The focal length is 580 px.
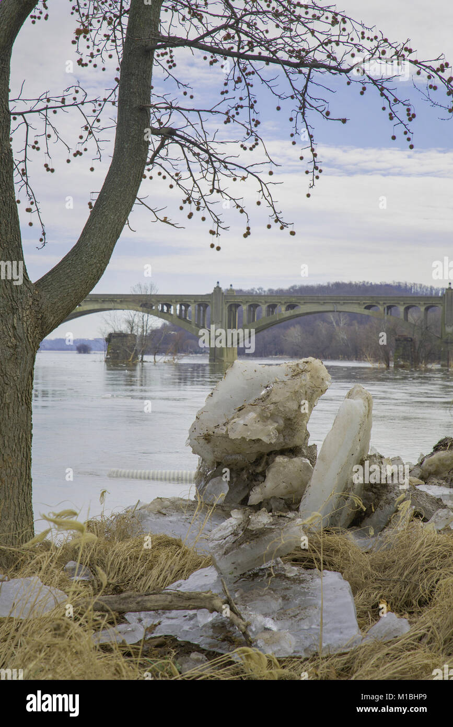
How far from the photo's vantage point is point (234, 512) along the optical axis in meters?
3.49

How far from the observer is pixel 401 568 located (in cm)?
366

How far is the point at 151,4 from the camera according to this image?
4.67 metres

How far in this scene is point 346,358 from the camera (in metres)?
72.2

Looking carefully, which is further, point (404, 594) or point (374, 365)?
point (374, 365)

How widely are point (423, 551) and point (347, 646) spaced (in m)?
1.17

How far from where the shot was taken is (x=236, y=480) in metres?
5.17

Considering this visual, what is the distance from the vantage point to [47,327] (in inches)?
157

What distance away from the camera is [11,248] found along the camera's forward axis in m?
3.83

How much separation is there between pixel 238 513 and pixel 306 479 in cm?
142

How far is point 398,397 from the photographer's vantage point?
63.8 ft

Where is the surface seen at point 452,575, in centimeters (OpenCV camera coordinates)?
(135, 126, 346)

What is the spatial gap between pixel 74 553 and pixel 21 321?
63.0 inches

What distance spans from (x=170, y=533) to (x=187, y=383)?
22.4m

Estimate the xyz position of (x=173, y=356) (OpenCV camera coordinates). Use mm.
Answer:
(-6360, -842, 69250)

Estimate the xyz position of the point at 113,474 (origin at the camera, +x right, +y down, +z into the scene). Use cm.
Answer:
(-152, 148, 776)

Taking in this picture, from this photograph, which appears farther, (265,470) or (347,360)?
(347,360)

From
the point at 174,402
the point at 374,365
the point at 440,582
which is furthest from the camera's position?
the point at 374,365

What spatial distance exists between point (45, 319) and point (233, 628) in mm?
2312

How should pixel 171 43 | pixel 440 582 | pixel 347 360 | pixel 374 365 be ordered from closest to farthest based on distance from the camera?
pixel 440 582 → pixel 171 43 → pixel 374 365 → pixel 347 360

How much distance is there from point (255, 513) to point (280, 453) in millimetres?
1507

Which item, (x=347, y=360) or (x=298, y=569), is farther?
(x=347, y=360)

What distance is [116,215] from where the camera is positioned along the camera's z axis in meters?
4.32
